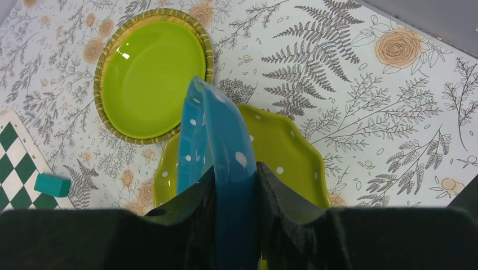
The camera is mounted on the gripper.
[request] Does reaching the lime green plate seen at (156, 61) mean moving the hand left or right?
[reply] left
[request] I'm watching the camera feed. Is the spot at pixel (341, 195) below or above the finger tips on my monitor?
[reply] below
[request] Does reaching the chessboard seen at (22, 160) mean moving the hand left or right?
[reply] left
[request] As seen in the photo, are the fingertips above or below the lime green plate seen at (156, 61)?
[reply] below
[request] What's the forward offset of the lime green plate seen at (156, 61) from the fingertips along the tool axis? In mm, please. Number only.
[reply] 192
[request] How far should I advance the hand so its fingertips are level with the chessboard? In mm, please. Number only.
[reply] 137
